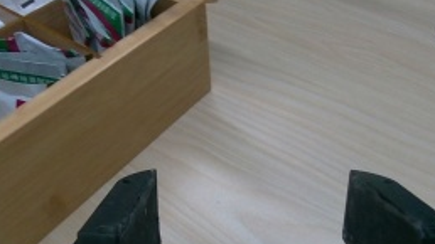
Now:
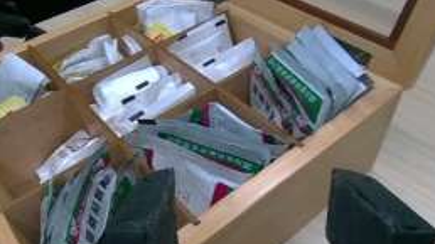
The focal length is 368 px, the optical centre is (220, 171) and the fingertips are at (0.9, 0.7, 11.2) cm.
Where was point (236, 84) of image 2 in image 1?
[50, 17]
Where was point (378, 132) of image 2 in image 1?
[194, 48]
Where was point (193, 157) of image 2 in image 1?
out of view
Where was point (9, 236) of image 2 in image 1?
out of view
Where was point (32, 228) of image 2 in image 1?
out of view
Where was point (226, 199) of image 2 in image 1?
[18, 110]
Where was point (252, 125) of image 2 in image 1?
[52, 45]
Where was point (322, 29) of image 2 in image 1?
out of view
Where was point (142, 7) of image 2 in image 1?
out of view
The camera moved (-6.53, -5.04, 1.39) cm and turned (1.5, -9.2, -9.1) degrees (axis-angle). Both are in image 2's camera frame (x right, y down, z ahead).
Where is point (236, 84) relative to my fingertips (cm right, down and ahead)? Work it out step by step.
Match in image 1: (50, 17)
Lens distortion: small
Corrected for the turn = (50, 17) rotated by (-1.5, 9.2, 9.1) degrees = (142, 17)
Shift in x = 142 - 236 = -94 px
Pixels from centre = 142 - 220 = -78 px
Depth = (focal length * move right - pixels from centre * move ahead) / shift = (368 * (-6.53) - (-78) * 1.39) / (-94) = (-2403.04 - (-108.42)) / (-94) = -2294.62 / (-94) = 24.4 cm
Right of the camera = (x - centre x) * depth / focal length = (236 - 220) * 24.4 / 368 = 1.1 cm
Down from the camera = (y - centre y) * depth / focal length = (84 - 171) * 24.4 / 368 = -5.8 cm
Offset = (right, down, depth) - fingertips = (1.1, -5.8, 24.4) - (0.9, 0.7, 11.2) = (0.2, -6.5, 13.2) cm
Between the fingers? no
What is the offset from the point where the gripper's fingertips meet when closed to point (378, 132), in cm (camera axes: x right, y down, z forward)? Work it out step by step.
Match in image 1: (194, 48)
Lens distortion: small
Corrected for the turn = (194, 48) rotated by (-1.5, 9.2, 9.1) degrees = (272, 60)
Shift in x = 272 - 378 = -106 px
Pixels from centre = 272 - 220 = 52 px
Depth = (focal length * move right - pixels from centre * move ahead) / shift = (368 * (-6.53) - 52 * 1.39) / (-106) = (-2403.04 - 72.28) / (-106) = -2475.32 / (-106) = 23.4 cm
Right of the camera = (x - centre x) * depth / focal length = (378 - 220) * 23.4 / 368 = 10.0 cm
Down from the camera = (y - centre y) * depth / focal length = (132 - 171) * 23.4 / 368 = -2.5 cm
Offset = (right, down, depth) - fingertips = (10.0, -2.5, 23.4) - (0.9, 0.7, 11.2) = (9.1, -3.2, 12.2) cm
Between the fingers? no
